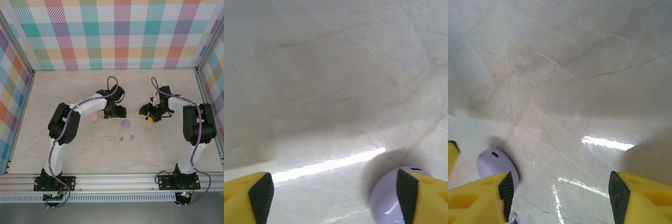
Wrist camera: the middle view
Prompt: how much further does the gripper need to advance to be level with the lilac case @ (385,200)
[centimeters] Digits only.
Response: 0.9

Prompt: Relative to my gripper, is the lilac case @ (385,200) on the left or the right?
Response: right

